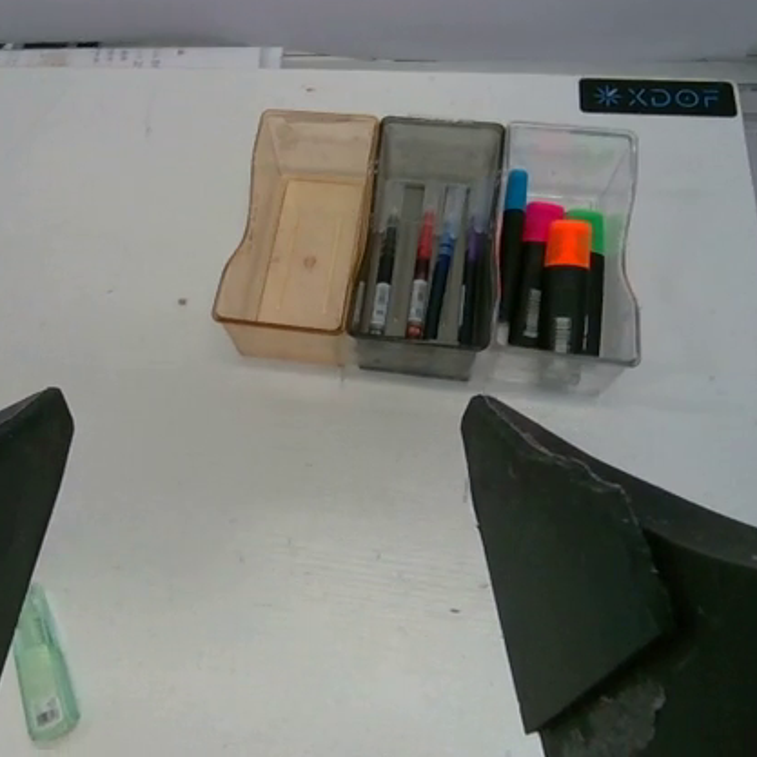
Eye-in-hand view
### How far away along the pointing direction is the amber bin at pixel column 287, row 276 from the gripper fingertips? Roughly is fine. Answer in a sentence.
The amber bin at pixel column 287, row 276 lies ahead of the gripper tips, along the gripper axis, by 26 cm.

